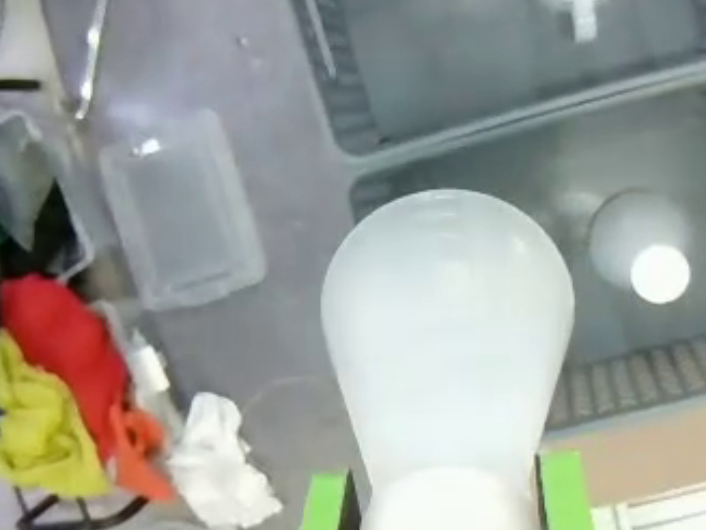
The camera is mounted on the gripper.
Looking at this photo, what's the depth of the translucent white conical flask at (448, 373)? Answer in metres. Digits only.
0.170

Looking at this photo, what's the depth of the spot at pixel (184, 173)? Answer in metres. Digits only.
1.642

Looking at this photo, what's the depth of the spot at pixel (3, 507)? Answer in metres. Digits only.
2.018

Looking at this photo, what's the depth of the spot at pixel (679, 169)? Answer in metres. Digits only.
0.600

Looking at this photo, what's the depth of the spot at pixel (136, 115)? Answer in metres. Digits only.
1.655

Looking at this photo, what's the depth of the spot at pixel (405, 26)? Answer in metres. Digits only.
0.631

